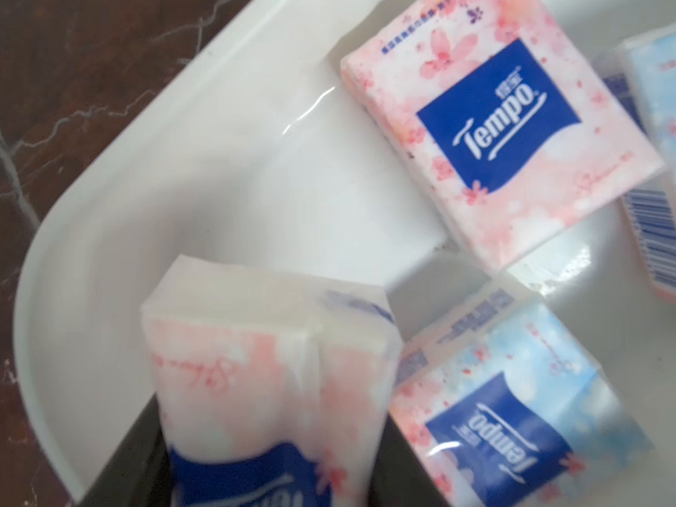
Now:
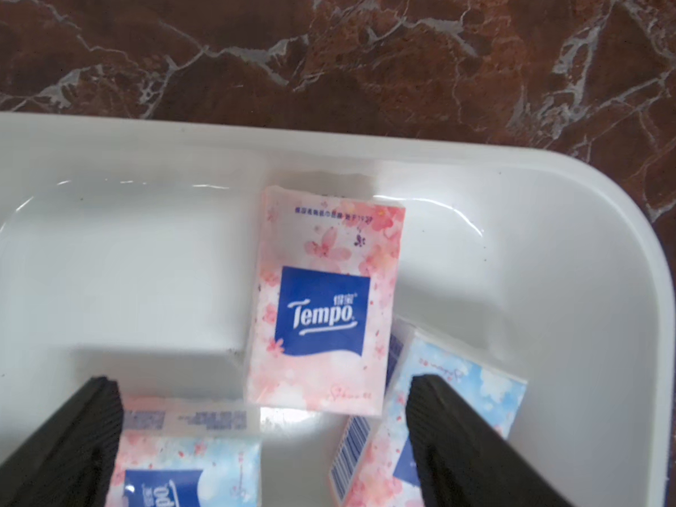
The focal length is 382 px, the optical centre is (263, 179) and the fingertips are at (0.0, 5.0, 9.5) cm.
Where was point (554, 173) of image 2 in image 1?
out of view
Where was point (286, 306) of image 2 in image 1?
[452, 146]
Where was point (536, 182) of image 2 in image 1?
out of view
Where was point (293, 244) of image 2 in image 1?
[409, 83]
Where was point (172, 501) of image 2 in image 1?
[496, 423]
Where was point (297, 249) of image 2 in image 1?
[416, 84]
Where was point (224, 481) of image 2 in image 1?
[535, 366]
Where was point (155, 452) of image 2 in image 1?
[439, 387]
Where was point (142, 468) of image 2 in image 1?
[439, 411]
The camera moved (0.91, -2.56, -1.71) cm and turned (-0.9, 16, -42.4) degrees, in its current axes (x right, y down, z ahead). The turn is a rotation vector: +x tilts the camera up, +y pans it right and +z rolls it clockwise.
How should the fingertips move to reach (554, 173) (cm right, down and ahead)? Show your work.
In image 1: out of view, so can't triangulate
Estimated depth ≈ 10.9 cm
Right of the camera = (x − centre x) × depth ÷ focal length = (554 − 263) × 10.9 ÷ 382 = 8.3 cm
Down from the camera = (y − centre y) × depth ÷ focal length = (173 − 179) × 10.9 ÷ 382 = -0.2 cm
From the fingertips = (right, down, depth) − fingertips = (8.3, -0.2, 10.9) − (0.0, 5.0, 9.5) = (8.3, -5.2, 1.4) cm
Between the fingers? no
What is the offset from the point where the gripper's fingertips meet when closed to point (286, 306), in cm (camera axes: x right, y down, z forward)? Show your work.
In image 1: (452, 146)
Lens distortion: small, but non-square pixels can throw off triangulation
Estimated depth ≈ 13.8 cm
Right of the camera ≈ 0.8 cm
Down from the camera ≈ 4.3 cm
From the fingertips = (right, down, depth) − fingertips = (0.8, 4.3, 13.8) − (0.0, 5.0, 9.5) = (0.8, -0.7, 4.3) cm
Between the fingers? no
